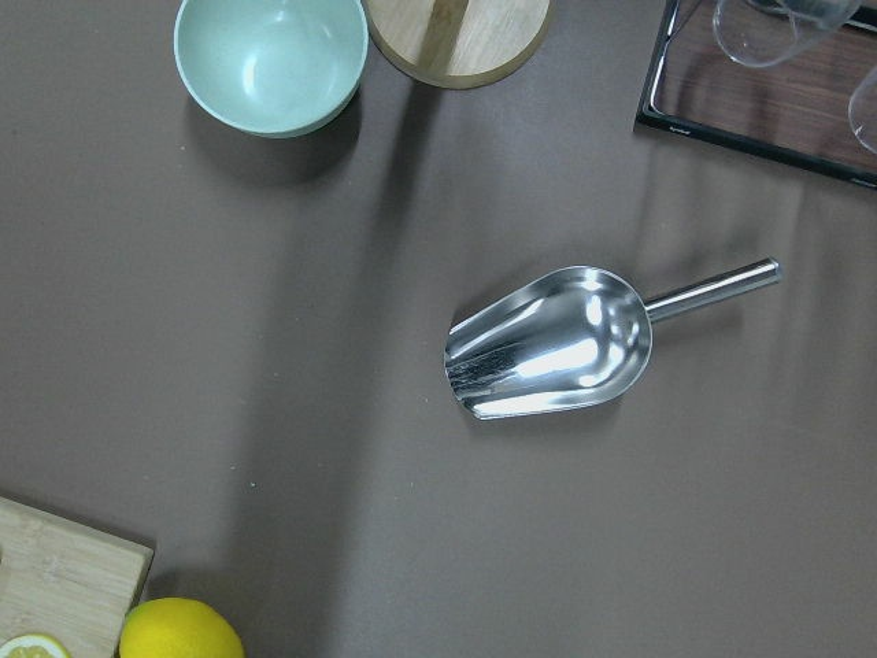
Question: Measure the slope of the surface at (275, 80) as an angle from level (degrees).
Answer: 2

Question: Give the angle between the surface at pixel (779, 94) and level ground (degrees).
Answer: 1

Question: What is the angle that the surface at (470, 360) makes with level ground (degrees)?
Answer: 18

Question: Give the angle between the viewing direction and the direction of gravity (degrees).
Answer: 4

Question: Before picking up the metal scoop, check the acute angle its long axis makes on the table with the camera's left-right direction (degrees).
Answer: 26

